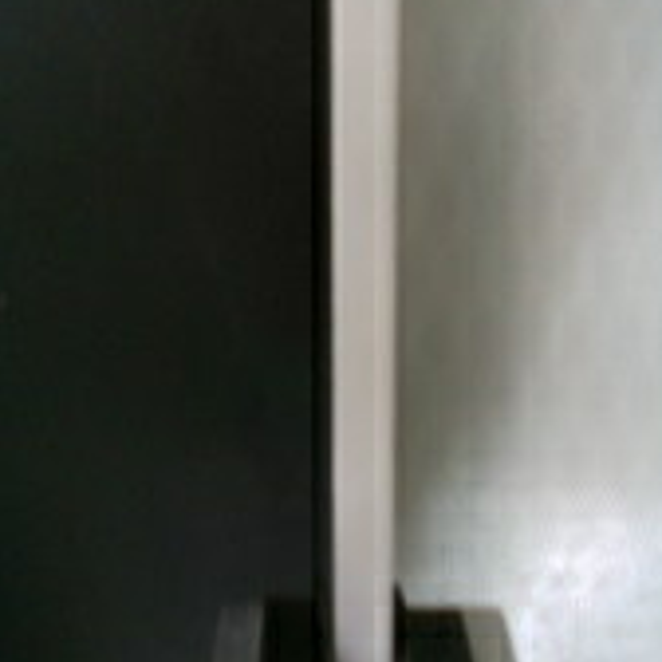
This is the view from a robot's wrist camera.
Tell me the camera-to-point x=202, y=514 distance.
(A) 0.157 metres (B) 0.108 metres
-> B
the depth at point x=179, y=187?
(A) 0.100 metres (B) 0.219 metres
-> A
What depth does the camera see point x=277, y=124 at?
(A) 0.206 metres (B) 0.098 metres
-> B
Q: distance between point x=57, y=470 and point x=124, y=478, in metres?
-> 0.012 metres.
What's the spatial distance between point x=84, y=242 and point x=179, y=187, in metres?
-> 0.017 metres.
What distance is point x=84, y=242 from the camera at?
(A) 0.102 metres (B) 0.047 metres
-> A
